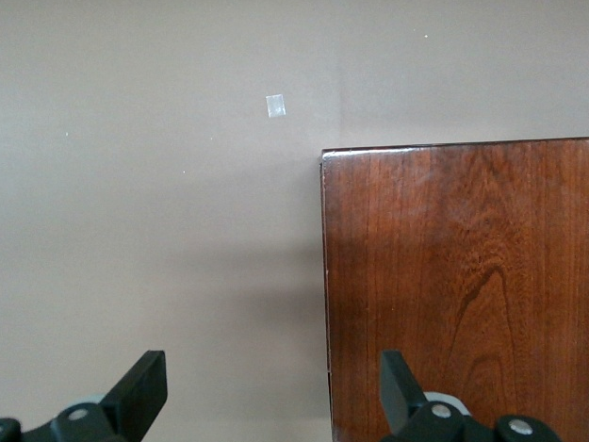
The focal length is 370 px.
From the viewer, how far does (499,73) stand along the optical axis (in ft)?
1.652

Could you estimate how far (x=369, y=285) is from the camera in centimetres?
34.0

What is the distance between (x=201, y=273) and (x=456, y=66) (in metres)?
0.474

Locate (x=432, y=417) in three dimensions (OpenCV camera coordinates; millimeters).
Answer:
(39, 56, 102)

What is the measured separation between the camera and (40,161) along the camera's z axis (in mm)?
543

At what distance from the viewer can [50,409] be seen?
59.8 cm

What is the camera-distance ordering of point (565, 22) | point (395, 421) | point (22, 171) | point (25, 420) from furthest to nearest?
1. point (25, 420)
2. point (22, 171)
3. point (565, 22)
4. point (395, 421)

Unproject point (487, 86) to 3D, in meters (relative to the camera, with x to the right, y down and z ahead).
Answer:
(0.270, -0.188, 0.506)

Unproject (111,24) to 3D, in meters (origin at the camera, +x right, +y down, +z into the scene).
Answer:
(-0.256, -0.274, 0.512)

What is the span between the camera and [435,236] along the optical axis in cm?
33.1

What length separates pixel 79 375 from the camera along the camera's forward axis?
23.18 inches

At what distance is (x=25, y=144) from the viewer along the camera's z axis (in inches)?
21.27

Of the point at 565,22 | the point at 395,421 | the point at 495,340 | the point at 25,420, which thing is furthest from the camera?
the point at 25,420

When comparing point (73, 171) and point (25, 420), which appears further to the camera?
point (25, 420)

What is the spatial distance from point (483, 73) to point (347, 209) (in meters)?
0.338

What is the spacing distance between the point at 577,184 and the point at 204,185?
1.448 feet

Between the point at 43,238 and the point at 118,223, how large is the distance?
0.399ft

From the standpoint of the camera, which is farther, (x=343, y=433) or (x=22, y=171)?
(x=22, y=171)

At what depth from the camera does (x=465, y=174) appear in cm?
32.2

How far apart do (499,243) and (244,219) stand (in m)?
0.338

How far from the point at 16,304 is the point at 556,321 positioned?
73.0 centimetres

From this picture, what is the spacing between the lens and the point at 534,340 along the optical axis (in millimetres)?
342

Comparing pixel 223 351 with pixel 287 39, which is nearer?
pixel 287 39
